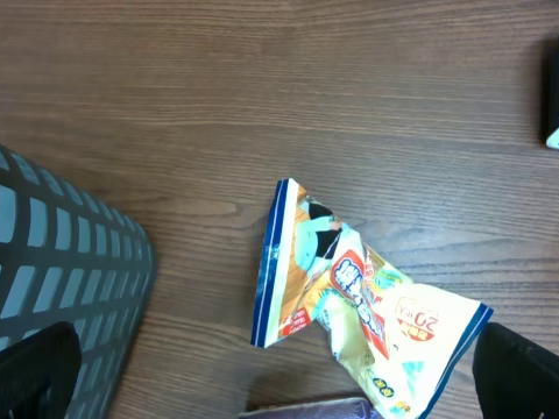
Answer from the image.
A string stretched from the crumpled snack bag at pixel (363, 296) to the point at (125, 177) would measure 0.290 m.
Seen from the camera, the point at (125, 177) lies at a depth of 0.421 m.
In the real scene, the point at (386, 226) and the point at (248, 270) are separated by 0.144 m, point to point.
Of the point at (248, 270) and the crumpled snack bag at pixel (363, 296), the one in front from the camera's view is the crumpled snack bag at pixel (363, 296).
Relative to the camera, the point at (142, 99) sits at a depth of 0.437 m.
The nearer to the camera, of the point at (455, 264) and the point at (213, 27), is the point at (455, 264).
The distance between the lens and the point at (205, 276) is 0.388 m.
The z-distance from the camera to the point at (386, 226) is 0.375 m.
